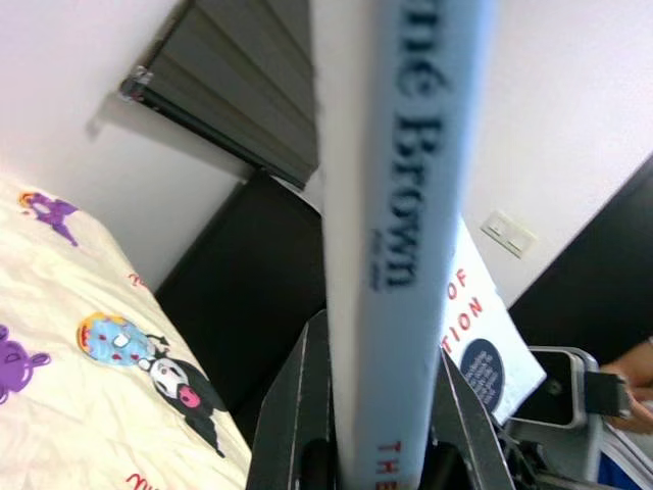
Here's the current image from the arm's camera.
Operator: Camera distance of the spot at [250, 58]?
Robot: Looks like 100.1 cm.
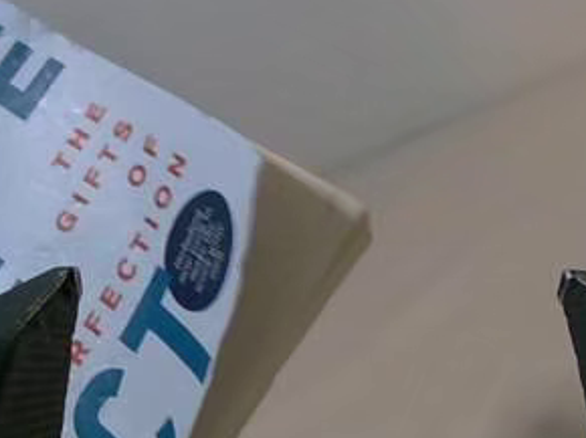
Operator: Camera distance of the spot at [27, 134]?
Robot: Looks like 24.5 cm.
